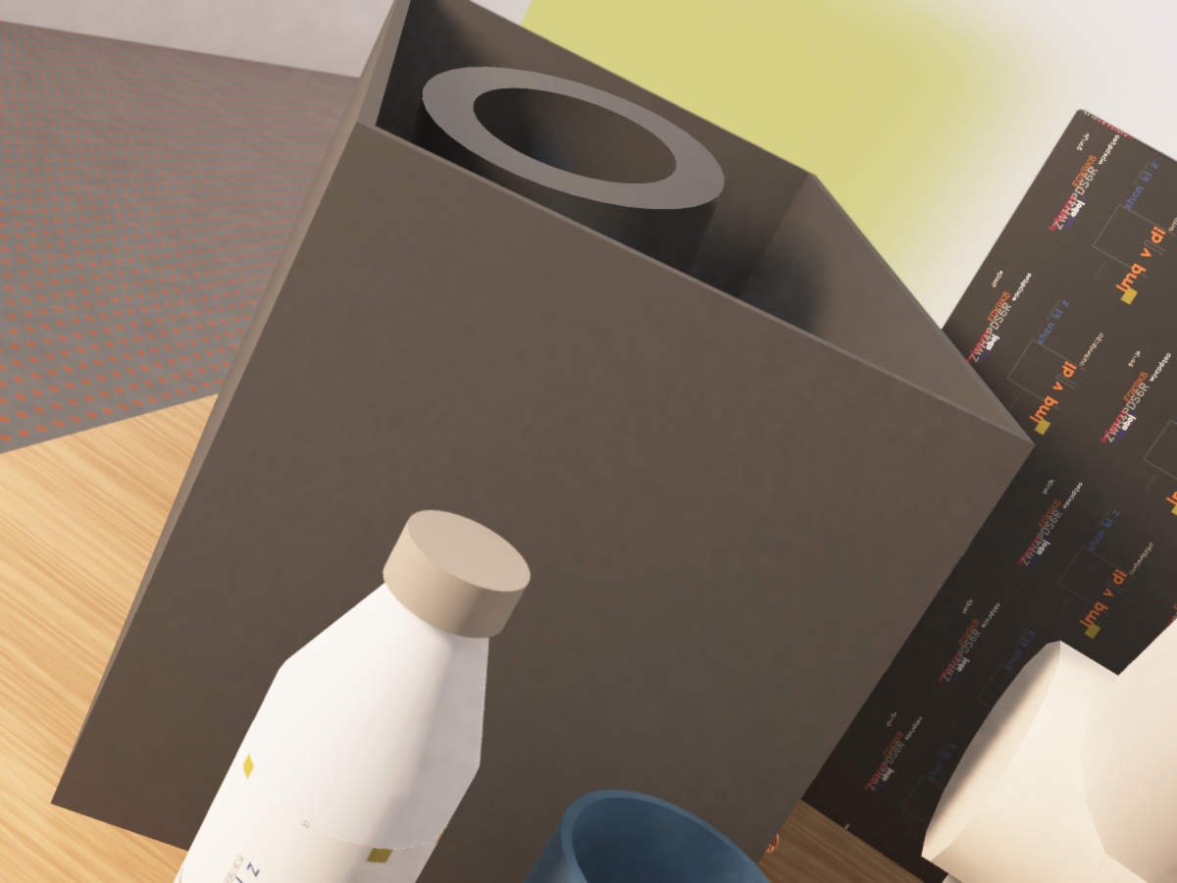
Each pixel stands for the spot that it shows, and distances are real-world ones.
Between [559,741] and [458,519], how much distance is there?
12.0 cm

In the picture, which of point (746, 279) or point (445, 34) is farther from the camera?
point (746, 279)

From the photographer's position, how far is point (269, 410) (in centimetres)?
40.2

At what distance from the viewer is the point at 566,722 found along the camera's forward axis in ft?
1.466

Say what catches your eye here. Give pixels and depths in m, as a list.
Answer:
- bottle (370, 723): 0.335 m

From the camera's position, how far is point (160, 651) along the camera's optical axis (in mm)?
429

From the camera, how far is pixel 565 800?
0.458 meters

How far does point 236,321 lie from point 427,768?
2.419 meters

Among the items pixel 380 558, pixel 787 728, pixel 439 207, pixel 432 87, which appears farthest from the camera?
pixel 432 87

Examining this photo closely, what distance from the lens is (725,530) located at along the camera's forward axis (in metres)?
0.425

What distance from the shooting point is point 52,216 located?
2.689 meters

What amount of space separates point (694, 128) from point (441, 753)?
40.2 centimetres

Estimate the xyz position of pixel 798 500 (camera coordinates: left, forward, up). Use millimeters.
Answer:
(-58, 423, -16)

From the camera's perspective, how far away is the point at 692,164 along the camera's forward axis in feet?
1.845

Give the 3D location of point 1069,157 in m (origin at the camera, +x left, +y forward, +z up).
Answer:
(-0.179, 0.575, 0.106)

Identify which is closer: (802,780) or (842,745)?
(802,780)

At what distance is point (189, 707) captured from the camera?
437 mm

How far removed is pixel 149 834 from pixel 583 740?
0.130m
